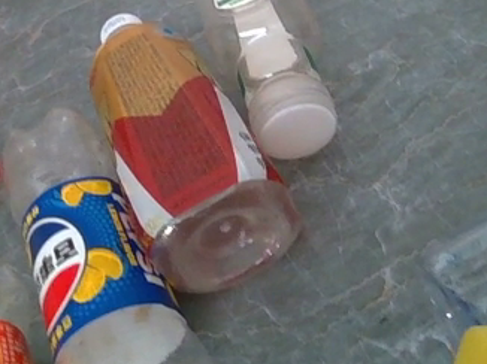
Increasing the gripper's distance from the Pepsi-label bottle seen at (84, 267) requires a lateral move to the right.
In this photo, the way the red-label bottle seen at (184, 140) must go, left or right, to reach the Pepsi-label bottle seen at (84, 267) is left.
